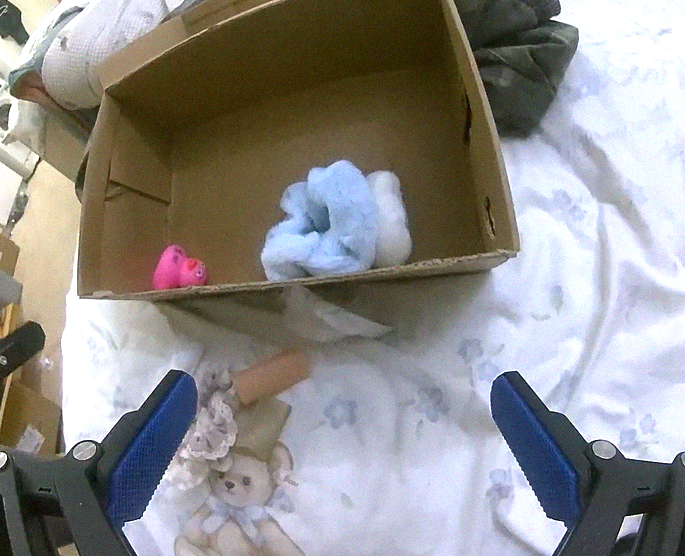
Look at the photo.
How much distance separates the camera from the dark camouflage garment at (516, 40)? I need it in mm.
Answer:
219 millimeters.
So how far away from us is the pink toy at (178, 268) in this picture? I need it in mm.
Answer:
267 millimeters.
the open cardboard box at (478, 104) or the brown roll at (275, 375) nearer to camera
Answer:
The open cardboard box.
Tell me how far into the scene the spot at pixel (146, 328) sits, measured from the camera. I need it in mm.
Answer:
289 millimeters.
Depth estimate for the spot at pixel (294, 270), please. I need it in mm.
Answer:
215 millimeters.
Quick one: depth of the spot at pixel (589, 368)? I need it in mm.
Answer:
178 millimeters.
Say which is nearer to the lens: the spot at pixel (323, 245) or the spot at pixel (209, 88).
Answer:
The spot at pixel (323, 245).
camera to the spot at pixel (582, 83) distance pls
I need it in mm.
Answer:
243 millimeters.
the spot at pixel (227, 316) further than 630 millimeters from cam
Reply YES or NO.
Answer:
NO.
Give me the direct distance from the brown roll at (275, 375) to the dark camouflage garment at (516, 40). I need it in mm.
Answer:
320 millimeters.
